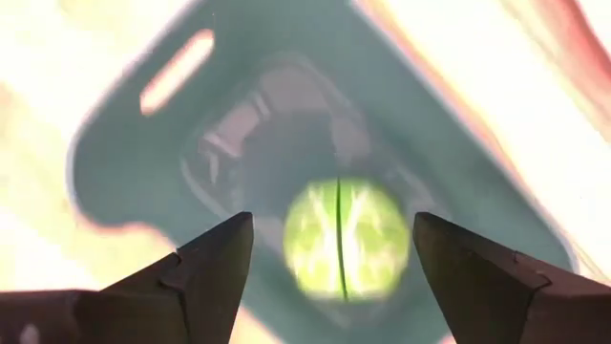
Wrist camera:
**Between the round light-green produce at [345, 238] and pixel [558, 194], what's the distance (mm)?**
Around 119 millimetres.

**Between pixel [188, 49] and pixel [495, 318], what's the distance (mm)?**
Around 147 millimetres.

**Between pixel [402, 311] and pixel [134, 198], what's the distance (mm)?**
Around 146 millimetres.

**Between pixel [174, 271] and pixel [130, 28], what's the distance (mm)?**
Around 121 millimetres.

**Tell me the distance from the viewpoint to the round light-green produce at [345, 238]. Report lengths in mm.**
112 millimetres or so.

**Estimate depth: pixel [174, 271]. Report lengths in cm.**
I'd estimate 6.5 centimetres.

